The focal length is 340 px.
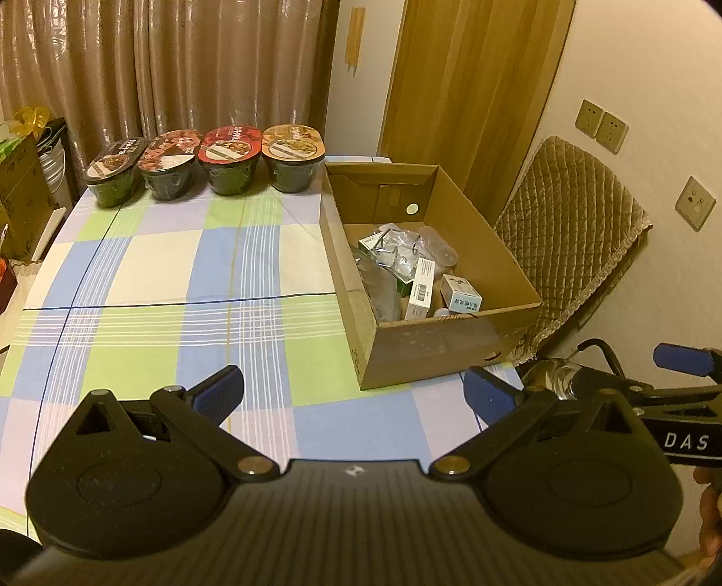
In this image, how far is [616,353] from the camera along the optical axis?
2.224 feet

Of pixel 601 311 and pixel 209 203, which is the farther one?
pixel 601 311

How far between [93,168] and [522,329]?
0.841 m

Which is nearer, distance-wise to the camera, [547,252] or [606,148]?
[606,148]

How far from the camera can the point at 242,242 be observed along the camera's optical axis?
0.561 m

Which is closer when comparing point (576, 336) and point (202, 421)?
point (202, 421)

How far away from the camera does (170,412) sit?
3.02 inches

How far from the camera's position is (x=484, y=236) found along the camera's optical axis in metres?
0.468

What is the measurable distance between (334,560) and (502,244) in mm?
450

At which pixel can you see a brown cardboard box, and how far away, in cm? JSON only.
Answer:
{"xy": [432, 347], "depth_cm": 35.7}

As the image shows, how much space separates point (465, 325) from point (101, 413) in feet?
1.075

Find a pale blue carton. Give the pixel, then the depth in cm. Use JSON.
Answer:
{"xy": [460, 295], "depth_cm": 41.2}

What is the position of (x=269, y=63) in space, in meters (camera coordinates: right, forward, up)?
(-0.390, 1.257, 1.030)

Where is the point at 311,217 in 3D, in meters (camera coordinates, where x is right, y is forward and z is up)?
(-0.083, 0.633, 0.137)

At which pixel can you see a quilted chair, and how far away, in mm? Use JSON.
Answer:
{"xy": [568, 243], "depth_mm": 748}

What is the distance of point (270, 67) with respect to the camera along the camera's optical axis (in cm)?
127.7

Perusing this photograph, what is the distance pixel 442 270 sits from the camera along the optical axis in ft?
1.716

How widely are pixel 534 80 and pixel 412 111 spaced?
401mm

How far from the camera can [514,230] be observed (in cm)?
94.5

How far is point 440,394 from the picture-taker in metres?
0.410
